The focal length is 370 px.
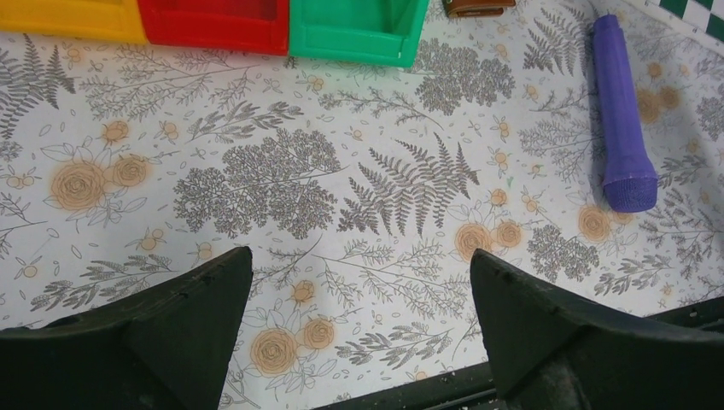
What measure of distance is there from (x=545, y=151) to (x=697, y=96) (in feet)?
0.80

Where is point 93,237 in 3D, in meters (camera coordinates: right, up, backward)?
(-0.228, -0.024, -0.307)

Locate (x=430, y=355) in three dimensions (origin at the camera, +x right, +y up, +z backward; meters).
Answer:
(0.063, -0.137, -0.341)

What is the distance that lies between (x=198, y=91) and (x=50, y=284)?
0.670 feet

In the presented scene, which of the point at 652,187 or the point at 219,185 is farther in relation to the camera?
the point at 652,187

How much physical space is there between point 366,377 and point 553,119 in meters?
0.34

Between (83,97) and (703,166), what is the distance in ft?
2.22

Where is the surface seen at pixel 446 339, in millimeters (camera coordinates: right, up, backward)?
(78, -124, -347)

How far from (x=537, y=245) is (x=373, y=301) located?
184 mm

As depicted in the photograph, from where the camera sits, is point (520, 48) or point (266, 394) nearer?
point (266, 394)

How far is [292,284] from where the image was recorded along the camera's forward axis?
0.33 m

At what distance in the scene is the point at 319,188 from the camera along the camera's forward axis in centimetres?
35.0

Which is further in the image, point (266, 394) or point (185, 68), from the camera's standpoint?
point (185, 68)

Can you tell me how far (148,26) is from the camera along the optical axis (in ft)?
1.01

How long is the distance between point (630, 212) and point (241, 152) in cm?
40.3

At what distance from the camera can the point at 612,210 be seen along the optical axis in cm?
40.7

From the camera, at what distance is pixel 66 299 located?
29.5 cm

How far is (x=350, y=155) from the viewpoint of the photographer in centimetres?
36.1

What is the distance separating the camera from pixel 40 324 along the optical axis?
28.9 cm

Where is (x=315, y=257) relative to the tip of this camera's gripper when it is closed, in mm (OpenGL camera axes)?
(-42, -26, -189)

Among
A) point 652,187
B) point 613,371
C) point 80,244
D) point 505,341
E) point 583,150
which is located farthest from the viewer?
point 583,150

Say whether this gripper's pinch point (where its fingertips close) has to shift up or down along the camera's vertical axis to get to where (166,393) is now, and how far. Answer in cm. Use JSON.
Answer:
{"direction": "down", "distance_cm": 2.5}

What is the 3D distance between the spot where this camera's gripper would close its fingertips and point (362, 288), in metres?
0.20

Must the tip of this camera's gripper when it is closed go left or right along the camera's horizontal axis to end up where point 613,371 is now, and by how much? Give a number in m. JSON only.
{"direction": "right", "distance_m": 0.046}

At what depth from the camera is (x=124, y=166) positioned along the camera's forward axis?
1.054 ft

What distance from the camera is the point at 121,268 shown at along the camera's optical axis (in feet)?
1.01

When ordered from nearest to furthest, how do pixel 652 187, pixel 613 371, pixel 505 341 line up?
1. pixel 613 371
2. pixel 505 341
3. pixel 652 187
